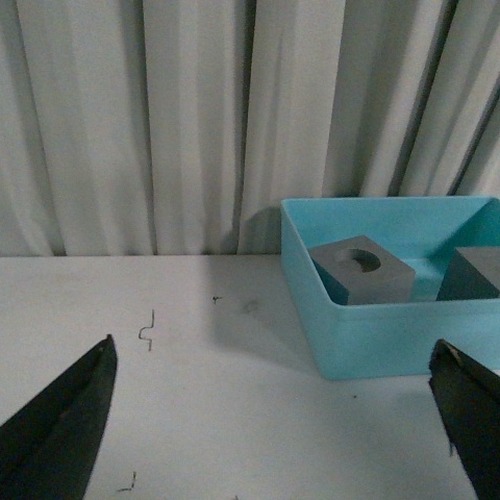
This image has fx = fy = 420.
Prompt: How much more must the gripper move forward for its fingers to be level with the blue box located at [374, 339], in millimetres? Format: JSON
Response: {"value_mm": 217}

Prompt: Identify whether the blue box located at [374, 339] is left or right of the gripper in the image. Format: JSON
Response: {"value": "right"}

